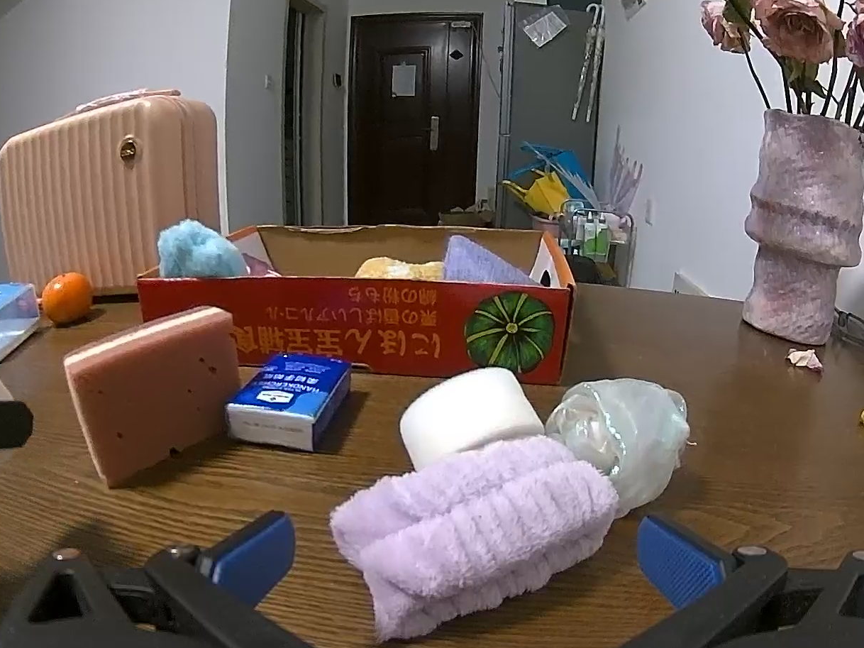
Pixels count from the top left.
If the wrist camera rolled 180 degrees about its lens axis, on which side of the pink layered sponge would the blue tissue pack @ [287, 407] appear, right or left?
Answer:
left
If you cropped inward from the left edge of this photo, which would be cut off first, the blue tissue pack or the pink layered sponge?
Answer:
the pink layered sponge
